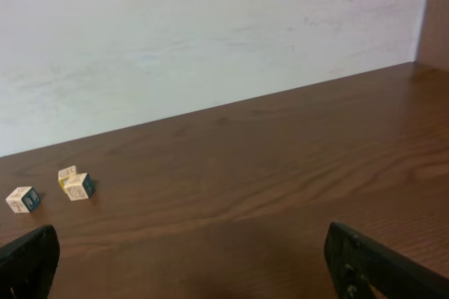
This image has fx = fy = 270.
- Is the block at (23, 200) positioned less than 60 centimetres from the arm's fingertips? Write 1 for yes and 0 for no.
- 1
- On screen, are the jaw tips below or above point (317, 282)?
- above
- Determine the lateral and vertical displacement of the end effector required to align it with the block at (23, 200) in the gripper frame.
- 25.0 centimetres left; 17.1 centimetres down
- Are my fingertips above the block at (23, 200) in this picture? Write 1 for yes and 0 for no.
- 0
